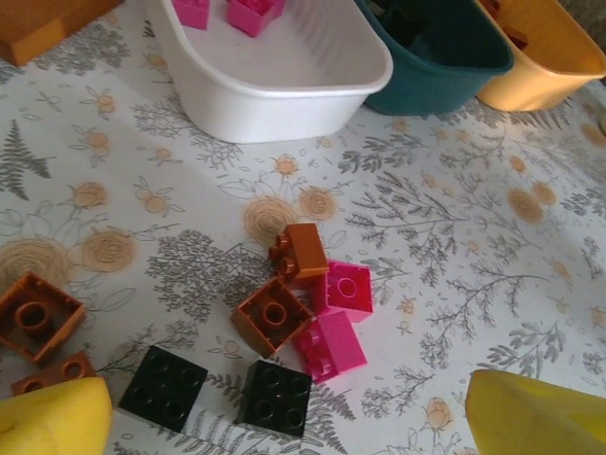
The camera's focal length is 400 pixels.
> After mirroring the image horizontally, which of the two has the smaller x coordinate, the brownish orange lego at (35, 316) or the pink lego at (328, 347)?
the pink lego
> Should the camera pan right to bring the brownish orange lego at (35, 316) to the centre of the shot?
no
